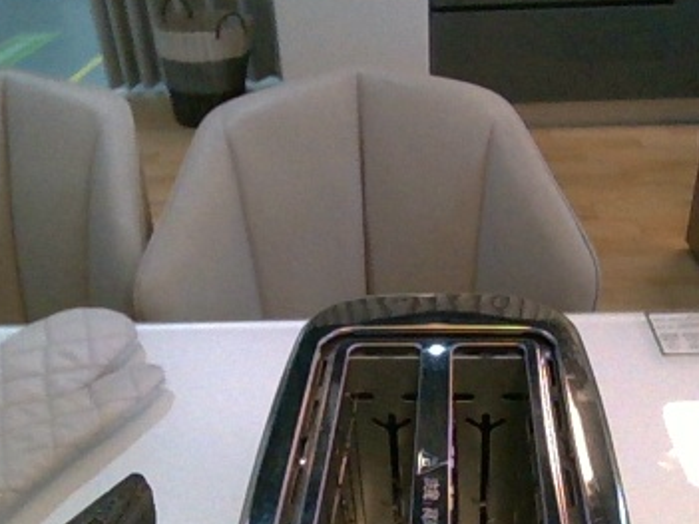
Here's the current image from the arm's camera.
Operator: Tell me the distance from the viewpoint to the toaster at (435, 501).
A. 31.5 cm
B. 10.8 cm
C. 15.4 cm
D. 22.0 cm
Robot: A
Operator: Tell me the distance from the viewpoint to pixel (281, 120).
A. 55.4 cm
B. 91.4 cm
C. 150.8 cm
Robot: B
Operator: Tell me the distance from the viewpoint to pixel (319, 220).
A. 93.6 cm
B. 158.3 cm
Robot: A
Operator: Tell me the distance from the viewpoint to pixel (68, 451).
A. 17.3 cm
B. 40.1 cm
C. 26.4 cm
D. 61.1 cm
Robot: D
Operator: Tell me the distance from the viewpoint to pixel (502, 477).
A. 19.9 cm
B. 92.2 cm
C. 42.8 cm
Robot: C
